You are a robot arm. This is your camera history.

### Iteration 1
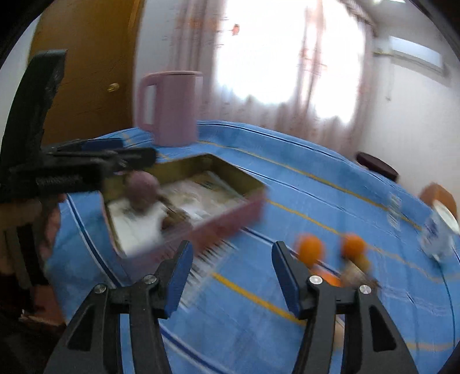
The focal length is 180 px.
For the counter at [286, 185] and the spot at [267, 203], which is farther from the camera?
The counter at [286, 185]

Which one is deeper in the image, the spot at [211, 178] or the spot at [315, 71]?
The spot at [315, 71]

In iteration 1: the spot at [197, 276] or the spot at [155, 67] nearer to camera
The spot at [197, 276]


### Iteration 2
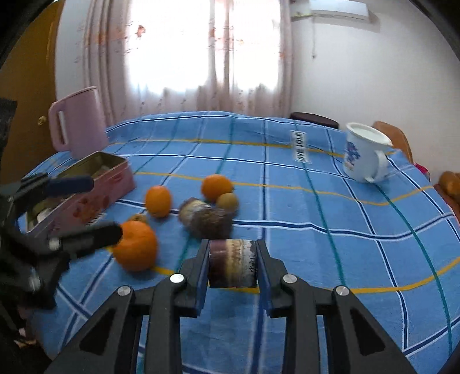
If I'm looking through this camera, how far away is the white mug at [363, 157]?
Around 25.2 cm


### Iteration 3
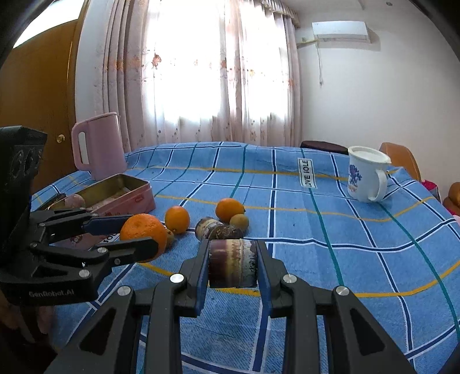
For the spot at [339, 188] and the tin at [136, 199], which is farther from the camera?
The spot at [339, 188]


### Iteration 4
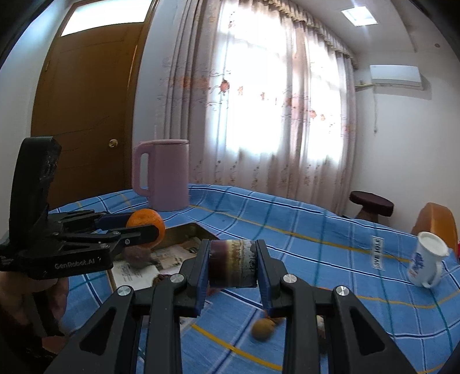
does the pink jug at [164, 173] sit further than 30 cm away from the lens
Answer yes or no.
Yes

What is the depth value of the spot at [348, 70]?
Around 166.2 cm

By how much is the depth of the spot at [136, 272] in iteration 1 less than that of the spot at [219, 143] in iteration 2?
26.6 cm

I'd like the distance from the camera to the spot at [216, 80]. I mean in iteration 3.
Around 132.4 cm

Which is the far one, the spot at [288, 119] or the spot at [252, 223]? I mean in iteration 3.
The spot at [288, 119]

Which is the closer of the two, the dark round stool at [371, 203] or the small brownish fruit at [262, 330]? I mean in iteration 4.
The small brownish fruit

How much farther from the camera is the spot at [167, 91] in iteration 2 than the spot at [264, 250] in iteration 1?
93.5 cm

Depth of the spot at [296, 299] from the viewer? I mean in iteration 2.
Around 5.9 cm

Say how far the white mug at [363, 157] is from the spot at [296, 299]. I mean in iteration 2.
Around 30.4 cm

